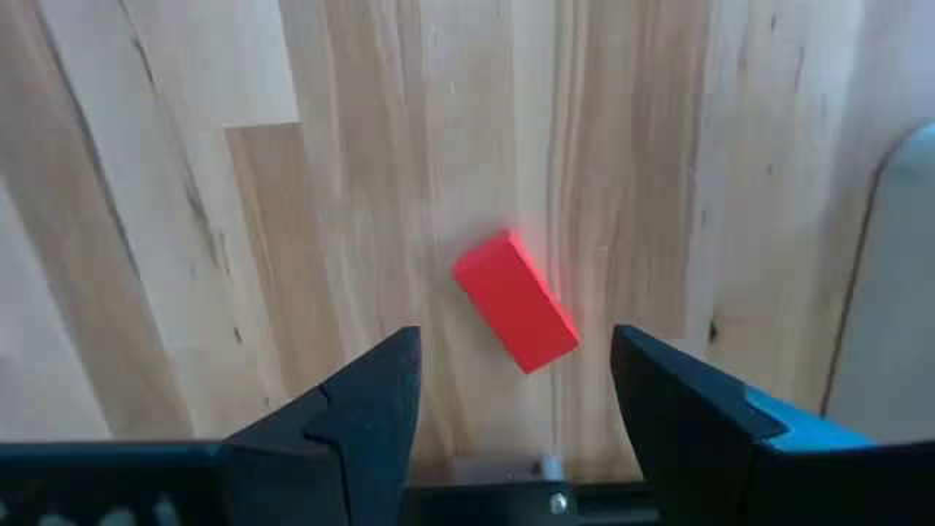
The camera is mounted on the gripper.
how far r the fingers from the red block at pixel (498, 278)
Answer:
4.0 in
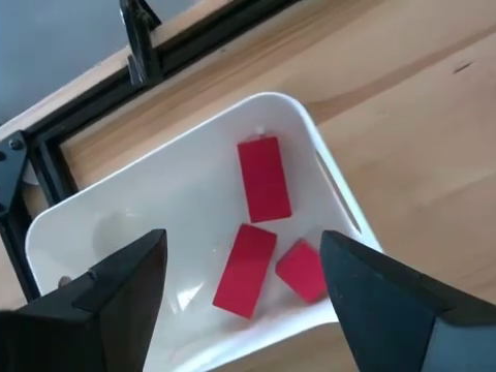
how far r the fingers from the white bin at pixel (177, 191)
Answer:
6.9 in
